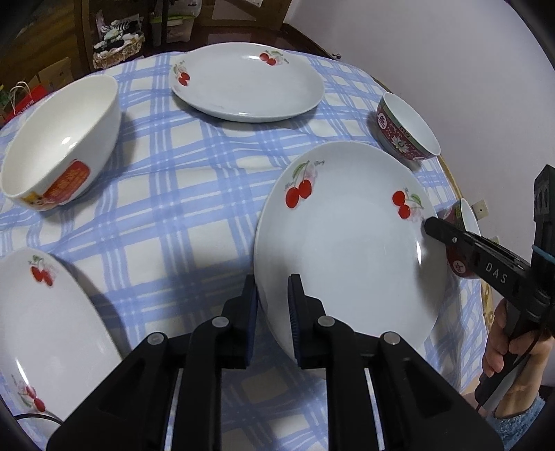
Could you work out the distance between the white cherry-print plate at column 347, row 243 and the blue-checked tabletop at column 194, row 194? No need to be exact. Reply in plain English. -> The distance from the white cherry-print plate at column 347, row 243 to the blue-checked tabletop at column 194, row 194 is 0.12 m.
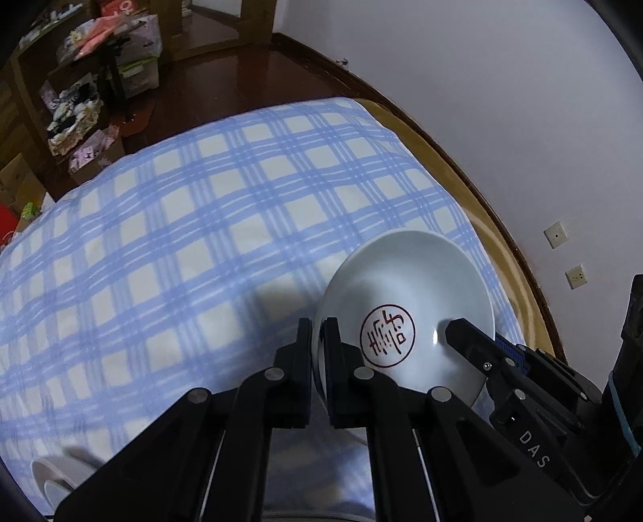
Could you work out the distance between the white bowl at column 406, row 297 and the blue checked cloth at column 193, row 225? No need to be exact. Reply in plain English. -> The distance from the white bowl at column 406, row 297 to the blue checked cloth at column 193, row 225 is 0.17 m.
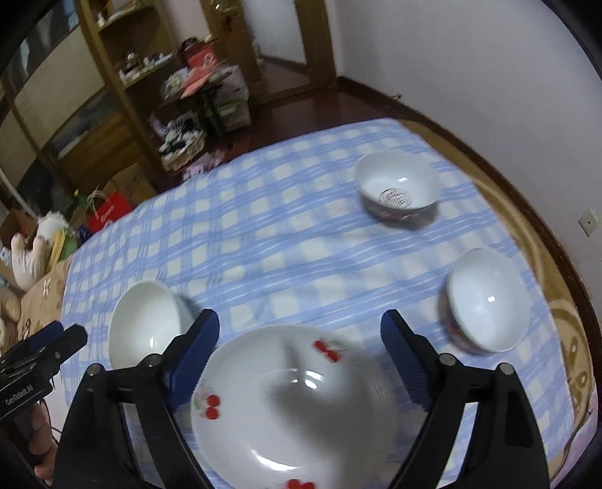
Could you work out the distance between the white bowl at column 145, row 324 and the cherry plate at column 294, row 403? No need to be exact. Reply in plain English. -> The distance from the white bowl at column 145, row 324 to the cherry plate at column 294, row 403 is 0.22 m.
